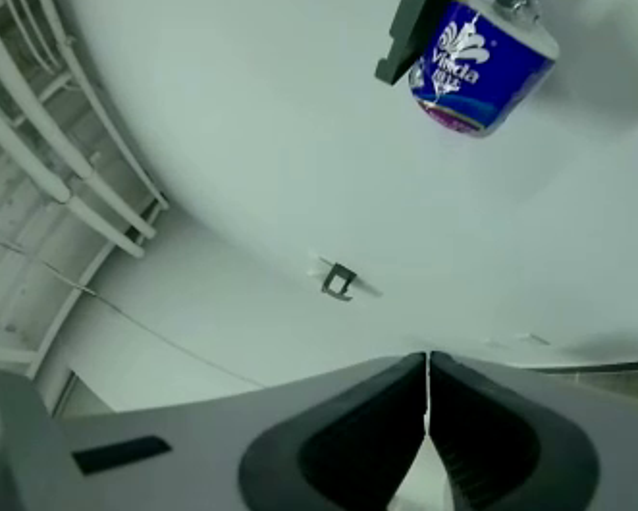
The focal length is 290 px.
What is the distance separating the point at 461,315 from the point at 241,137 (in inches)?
36.71

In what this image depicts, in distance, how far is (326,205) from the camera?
0.831 m

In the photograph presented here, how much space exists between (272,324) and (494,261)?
1.894 metres

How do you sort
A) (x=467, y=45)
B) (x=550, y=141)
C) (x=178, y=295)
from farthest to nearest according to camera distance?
(x=178, y=295)
(x=550, y=141)
(x=467, y=45)

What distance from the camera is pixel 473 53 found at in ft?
0.507

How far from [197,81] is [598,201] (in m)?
0.907

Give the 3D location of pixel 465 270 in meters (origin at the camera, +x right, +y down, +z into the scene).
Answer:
(0.366, 0.049, 0.683)

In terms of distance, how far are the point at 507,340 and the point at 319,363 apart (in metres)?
1.475

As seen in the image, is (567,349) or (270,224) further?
(270,224)

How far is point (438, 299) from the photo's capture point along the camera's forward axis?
97.1cm

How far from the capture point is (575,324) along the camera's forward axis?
0.595m

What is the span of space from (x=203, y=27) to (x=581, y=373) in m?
1.611

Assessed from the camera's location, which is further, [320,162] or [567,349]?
[567,349]

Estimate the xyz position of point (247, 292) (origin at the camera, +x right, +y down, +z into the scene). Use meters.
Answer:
(-0.536, 0.274, 2.320)

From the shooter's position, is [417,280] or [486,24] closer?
[486,24]

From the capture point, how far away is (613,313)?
0.453 metres

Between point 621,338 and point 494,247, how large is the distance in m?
0.521

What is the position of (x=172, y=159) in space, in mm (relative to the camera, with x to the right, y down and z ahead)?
(-763, -453, 1475)

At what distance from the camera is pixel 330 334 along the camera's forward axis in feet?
7.301

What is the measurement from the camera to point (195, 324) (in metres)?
2.246

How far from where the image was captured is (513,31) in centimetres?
12.7

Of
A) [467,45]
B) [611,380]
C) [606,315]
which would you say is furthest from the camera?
[611,380]

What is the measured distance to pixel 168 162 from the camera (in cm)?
157.8
